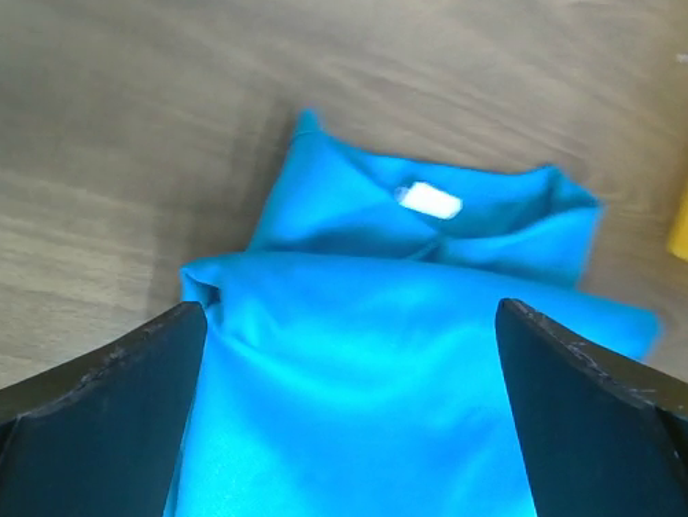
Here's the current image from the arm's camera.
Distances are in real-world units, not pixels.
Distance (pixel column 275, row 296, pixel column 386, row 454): 3.8 inches.
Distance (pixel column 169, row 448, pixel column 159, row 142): 5.1 inches.
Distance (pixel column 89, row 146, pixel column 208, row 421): 4.5 inches.
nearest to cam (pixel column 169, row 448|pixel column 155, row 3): Pixel column 169, row 448.
